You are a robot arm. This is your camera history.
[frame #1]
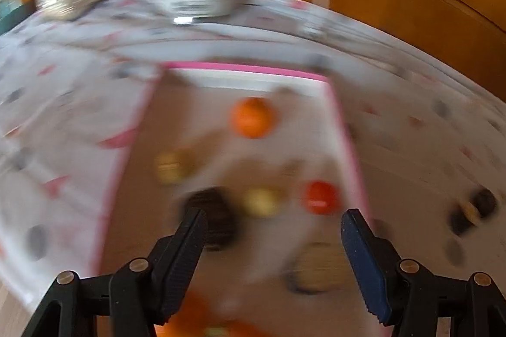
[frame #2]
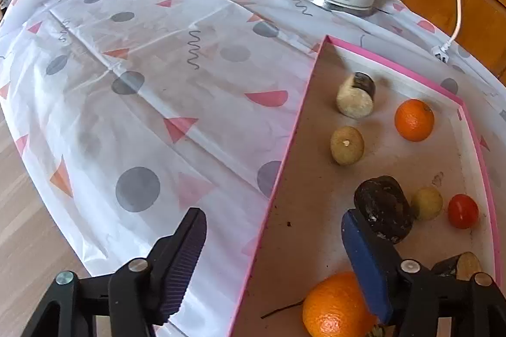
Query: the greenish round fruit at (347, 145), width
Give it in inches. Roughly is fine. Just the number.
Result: 1
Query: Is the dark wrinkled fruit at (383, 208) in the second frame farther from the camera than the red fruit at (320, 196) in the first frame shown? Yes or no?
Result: no
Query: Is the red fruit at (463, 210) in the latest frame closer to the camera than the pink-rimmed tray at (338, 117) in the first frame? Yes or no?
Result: yes
